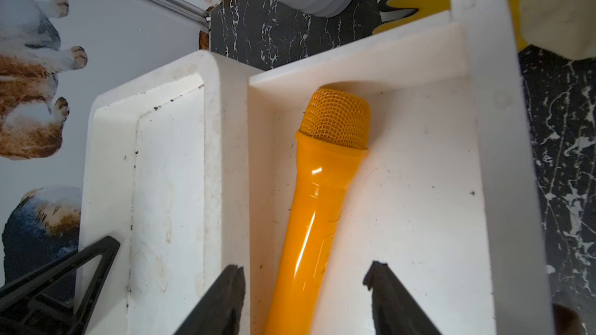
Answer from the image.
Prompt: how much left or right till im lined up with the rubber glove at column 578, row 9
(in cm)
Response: right 23.0

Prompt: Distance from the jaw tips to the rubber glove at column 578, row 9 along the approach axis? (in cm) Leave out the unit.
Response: 17.3

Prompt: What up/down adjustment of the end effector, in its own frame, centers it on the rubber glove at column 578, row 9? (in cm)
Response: up 8.2

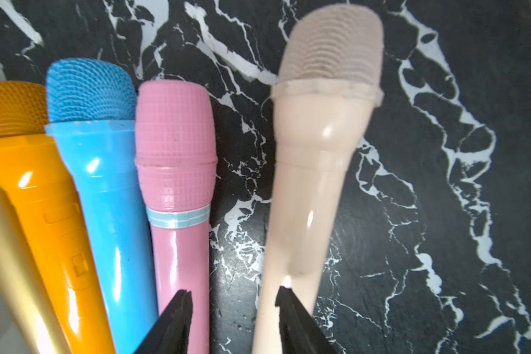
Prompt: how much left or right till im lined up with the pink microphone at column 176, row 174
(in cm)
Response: left 3.0

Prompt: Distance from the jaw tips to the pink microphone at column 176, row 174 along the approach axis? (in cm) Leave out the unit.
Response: 2.9

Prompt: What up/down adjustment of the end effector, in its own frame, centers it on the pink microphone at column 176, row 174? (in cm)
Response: up 4.6

